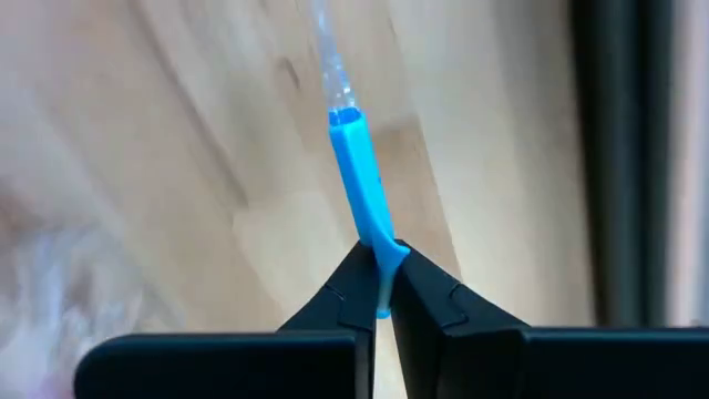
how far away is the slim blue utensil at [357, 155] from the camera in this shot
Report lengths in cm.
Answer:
9.0cm or so.
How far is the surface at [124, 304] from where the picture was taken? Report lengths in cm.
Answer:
17.5cm from the camera.
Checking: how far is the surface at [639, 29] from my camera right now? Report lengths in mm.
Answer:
It's about 100mm away.
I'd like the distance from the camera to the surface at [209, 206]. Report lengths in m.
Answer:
It's roughly 0.149m from the lens.
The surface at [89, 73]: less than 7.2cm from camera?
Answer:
nope
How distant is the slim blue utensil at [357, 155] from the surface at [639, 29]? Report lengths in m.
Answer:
They're about 0.088m apart.
